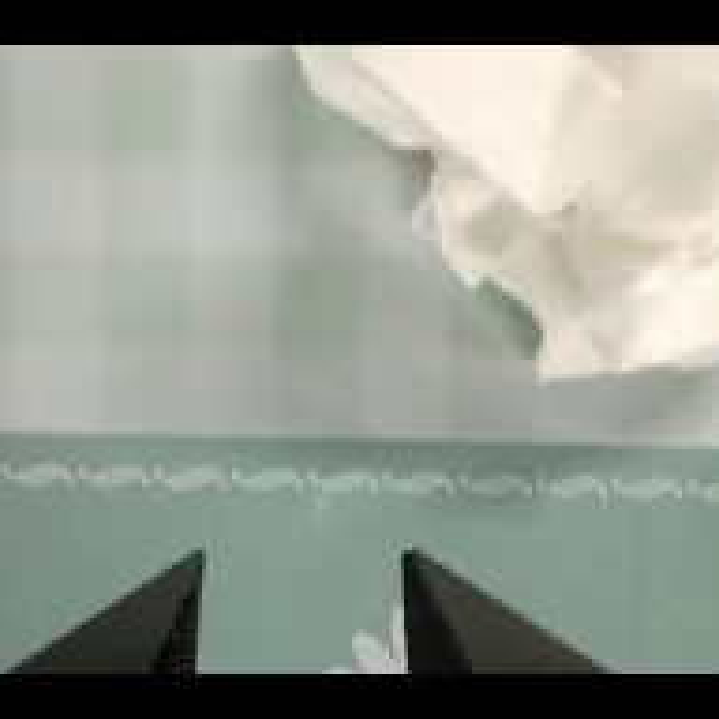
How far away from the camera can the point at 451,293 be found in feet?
1.339

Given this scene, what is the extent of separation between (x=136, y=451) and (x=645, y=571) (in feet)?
0.823

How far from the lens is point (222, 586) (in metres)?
0.402

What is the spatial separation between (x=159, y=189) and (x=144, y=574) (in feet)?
0.596

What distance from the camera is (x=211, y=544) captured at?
1.316ft

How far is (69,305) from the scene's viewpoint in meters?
0.393

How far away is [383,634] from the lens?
1.342 ft

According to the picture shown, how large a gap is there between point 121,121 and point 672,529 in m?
0.322

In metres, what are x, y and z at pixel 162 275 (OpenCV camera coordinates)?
(-0.091, -0.039, 0.396)

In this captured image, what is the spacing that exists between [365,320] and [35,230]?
0.518 feet

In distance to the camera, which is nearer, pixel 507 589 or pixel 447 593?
pixel 447 593

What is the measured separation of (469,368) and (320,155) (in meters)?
0.121

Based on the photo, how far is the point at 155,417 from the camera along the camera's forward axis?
0.398 m

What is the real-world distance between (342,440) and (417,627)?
22.7 centimetres

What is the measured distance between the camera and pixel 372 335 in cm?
40.6

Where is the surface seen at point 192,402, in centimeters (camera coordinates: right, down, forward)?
(-7.8, 2.0, 39.9)

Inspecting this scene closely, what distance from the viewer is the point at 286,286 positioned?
40.1 centimetres

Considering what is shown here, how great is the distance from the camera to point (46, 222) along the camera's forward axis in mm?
390

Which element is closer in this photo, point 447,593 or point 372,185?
point 447,593

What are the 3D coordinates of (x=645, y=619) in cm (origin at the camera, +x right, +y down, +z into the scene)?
(13.8, 12.6, 42.0)

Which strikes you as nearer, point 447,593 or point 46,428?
point 447,593
